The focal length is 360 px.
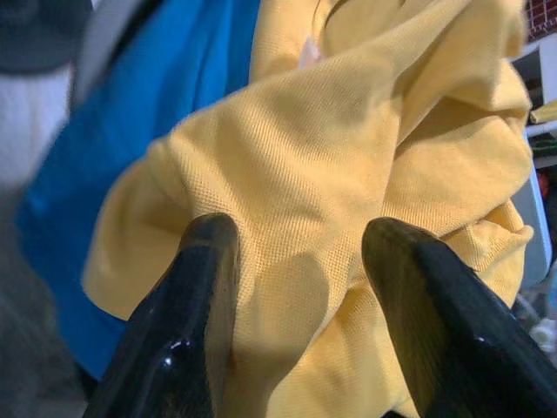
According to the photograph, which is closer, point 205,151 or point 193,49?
point 205,151

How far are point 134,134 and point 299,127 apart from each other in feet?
0.217

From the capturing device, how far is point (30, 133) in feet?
2.115

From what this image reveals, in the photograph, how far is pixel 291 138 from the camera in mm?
113

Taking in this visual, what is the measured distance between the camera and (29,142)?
641 millimetres

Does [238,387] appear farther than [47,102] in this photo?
No

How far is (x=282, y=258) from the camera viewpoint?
0.109 meters

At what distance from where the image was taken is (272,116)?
0.367 feet

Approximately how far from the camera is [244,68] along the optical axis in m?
0.141

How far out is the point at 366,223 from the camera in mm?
128

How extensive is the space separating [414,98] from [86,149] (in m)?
0.129

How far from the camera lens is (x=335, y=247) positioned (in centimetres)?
11.7

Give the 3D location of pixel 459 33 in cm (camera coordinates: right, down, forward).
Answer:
(6.5, -6.4, 12.9)

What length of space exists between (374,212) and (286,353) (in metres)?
0.059

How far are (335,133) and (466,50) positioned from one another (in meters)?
0.060

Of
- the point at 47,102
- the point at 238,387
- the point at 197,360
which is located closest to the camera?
the point at 197,360

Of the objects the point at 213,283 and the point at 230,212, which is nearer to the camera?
the point at 213,283

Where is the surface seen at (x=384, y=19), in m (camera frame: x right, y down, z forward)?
(0.040, -0.073, 0.137)

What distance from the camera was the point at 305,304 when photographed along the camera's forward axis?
10.9 centimetres

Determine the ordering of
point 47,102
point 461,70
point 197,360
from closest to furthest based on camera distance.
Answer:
1. point 197,360
2. point 461,70
3. point 47,102

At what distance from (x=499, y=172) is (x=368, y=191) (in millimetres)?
78

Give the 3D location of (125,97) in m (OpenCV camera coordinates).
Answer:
(-0.061, -0.044, 0.140)

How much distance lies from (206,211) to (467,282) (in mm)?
69
